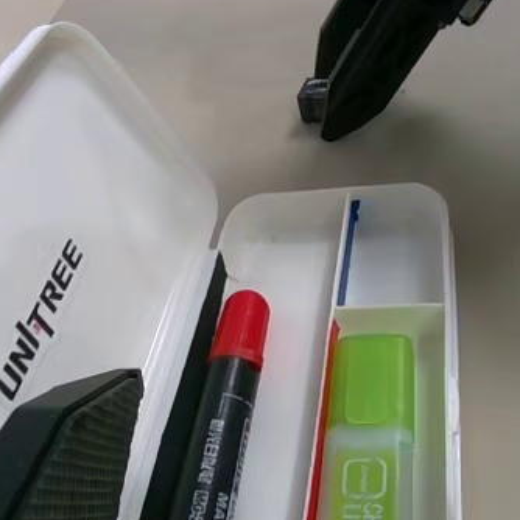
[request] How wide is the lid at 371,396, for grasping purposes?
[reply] Probably around 2.4 centimeters.
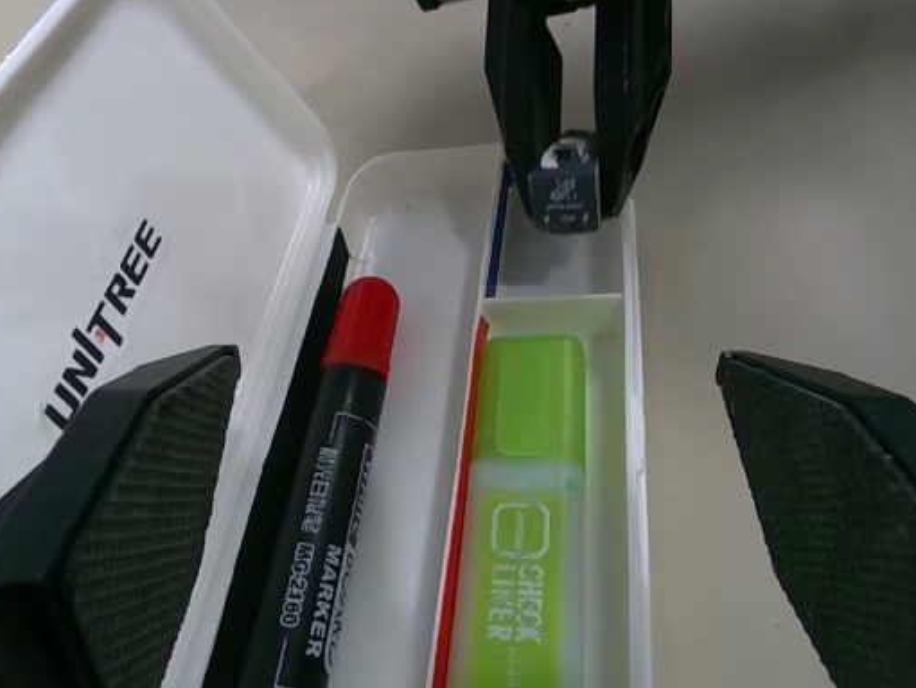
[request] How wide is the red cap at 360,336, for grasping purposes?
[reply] Probably around 1.5 centimeters.
